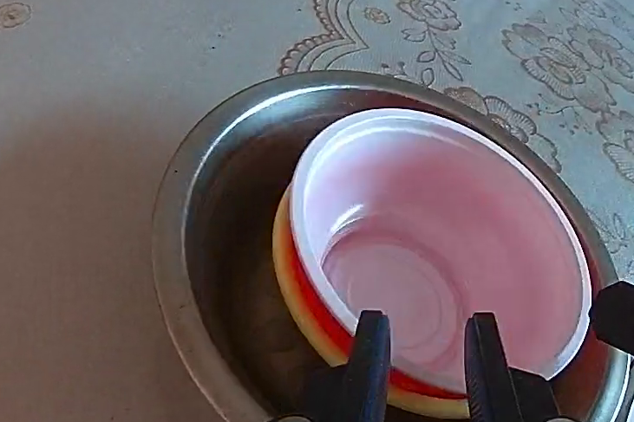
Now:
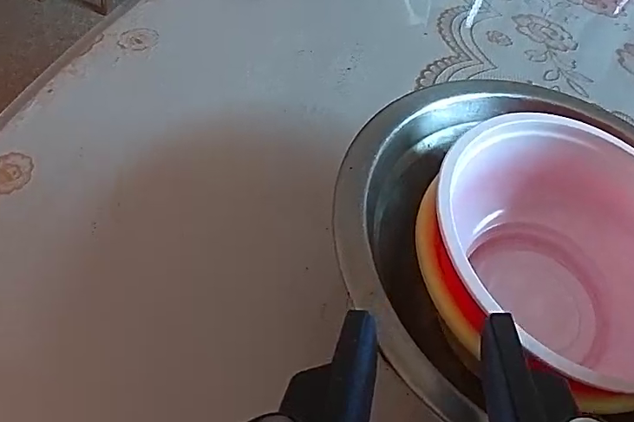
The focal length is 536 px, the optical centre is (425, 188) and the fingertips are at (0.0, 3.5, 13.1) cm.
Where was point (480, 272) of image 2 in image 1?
[334, 271]
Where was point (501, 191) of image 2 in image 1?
[361, 187]
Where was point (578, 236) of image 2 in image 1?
[441, 234]
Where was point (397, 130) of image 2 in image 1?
[230, 128]
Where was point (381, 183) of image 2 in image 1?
[208, 184]
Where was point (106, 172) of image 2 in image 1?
out of view
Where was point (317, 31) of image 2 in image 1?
[188, 5]
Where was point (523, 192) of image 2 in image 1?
[384, 189]
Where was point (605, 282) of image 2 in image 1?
[468, 281]
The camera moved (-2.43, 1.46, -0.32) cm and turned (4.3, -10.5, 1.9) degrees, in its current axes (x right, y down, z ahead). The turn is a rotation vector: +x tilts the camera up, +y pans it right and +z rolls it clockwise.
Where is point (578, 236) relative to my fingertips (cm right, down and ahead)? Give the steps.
Match in image 1: (441, 234)
Lens distortion: too large to triangulate
Depth by eye ≈ 21.9 cm
Right of the camera ≈ 6.5 cm
Down from the camera ≈ 2.0 cm
From the fingertips = (right, down, depth) - fingertips = (6.5, 2.0, 21.9) - (0.0, 3.5, 13.1) = (6.5, -1.5, 8.8) cm
Is that point where the fingertips would close? no
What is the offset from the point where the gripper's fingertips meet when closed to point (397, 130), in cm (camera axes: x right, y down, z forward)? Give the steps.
Match in image 1: (230, 128)
Lens distortion: too large to triangulate
Depth by eye ≈ 18.7 cm
Right of the camera = (x - centre x) * depth / focal length = (397 - 425) * 18.7 / 536 = -1.0 cm
Down from the camera = (y - centre y) * depth / focal length = (130 - 188) * 18.7 / 536 = -2.0 cm
From the fingertips = (right, down, depth) - fingertips = (-1.0, -2.0, 18.7) - (0.0, 3.5, 13.1) = (-1.0, -5.5, 5.6) cm
Is that point where the fingertips would close? no
